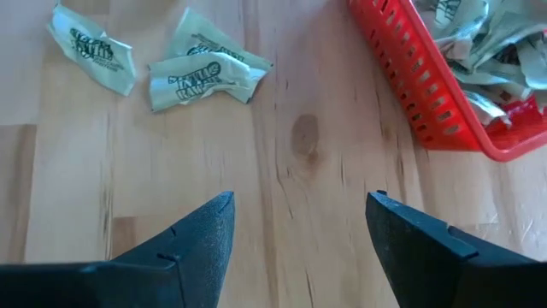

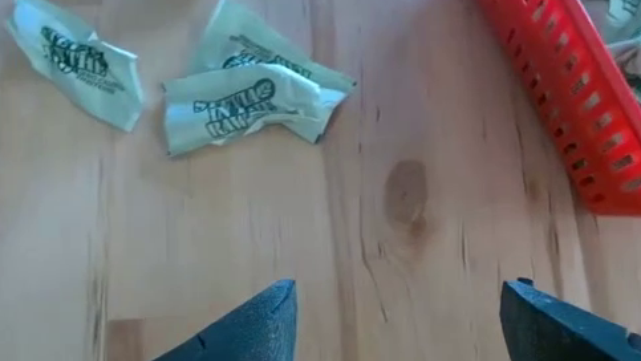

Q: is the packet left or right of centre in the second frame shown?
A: left
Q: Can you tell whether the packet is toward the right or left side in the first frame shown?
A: left
